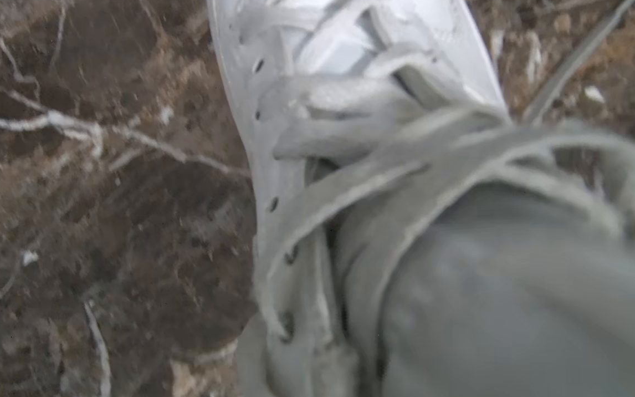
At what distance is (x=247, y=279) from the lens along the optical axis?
0.584 feet

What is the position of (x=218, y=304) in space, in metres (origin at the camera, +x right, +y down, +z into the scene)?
(-0.049, 0.048, 0.176)

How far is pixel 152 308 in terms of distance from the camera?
17.8cm

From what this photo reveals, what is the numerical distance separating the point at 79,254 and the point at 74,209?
0.023 m

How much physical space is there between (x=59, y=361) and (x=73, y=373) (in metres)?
0.010

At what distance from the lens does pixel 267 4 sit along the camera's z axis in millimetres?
106

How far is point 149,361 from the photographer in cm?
17.3

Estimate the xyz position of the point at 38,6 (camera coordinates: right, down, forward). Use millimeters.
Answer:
(-167, -107, 213)

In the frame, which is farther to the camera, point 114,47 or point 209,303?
point 114,47

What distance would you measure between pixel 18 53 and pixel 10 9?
0.097 ft

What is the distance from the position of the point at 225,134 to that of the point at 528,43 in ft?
0.510

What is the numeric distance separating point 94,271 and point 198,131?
0.086 m

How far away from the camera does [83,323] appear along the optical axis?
0.178 m

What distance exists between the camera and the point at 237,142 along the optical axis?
0.191 metres

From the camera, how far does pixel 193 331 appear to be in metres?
0.175

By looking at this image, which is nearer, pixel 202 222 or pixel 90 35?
pixel 202 222

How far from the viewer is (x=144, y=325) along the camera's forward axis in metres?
0.176

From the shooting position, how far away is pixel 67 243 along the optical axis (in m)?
0.186

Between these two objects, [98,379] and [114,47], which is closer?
[98,379]

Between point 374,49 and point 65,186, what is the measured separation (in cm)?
18.0

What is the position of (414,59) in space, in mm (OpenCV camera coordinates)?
(23, -31, 94)
